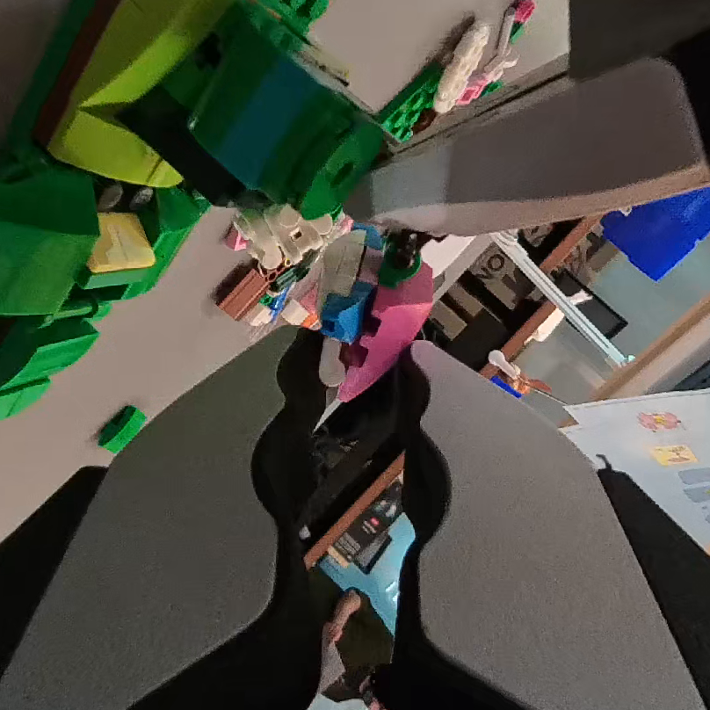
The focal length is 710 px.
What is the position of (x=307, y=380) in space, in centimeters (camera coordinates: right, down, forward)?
(-0.8, 0.5, 11.6)

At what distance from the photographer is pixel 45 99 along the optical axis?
100 mm

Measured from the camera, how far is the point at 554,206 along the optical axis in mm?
90

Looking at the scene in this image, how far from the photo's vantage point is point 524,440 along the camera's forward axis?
9.9cm

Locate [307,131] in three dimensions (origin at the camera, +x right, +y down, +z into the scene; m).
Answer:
(-0.006, -0.028, 0.092)

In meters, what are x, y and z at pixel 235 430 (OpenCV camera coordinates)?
(-0.017, 0.011, 0.099)

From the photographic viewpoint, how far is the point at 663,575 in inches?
3.03

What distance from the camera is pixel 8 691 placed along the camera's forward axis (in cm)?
6.4

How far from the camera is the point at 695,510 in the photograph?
0.497m

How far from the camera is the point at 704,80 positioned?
0.239 feet

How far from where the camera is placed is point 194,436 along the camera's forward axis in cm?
9.8

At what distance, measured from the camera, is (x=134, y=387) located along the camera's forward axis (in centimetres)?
22.5
